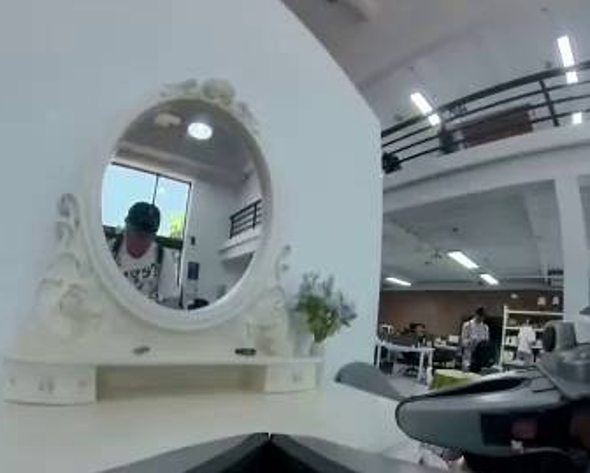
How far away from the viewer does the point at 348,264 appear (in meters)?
1.073

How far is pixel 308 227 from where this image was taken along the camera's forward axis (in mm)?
928

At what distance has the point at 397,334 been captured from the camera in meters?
6.378

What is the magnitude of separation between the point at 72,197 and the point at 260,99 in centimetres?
65.1

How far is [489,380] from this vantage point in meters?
0.149

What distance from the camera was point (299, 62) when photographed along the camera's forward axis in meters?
1.088

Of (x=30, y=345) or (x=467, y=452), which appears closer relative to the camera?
(x=467, y=452)

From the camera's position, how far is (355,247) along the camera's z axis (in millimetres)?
1127

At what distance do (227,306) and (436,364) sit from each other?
6.589m

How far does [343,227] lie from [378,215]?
32.6 centimetres

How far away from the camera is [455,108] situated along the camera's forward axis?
3419 millimetres

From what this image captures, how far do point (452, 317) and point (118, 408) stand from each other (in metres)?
7.740

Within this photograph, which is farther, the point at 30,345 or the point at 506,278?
the point at 506,278

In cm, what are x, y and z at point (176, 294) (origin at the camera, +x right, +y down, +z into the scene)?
(-29.5, 13.5, 60.7)

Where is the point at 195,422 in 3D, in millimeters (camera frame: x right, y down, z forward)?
(-175, 322, 368)

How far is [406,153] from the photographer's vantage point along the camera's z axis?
405.0cm

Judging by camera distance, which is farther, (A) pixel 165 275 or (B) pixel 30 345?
(A) pixel 165 275
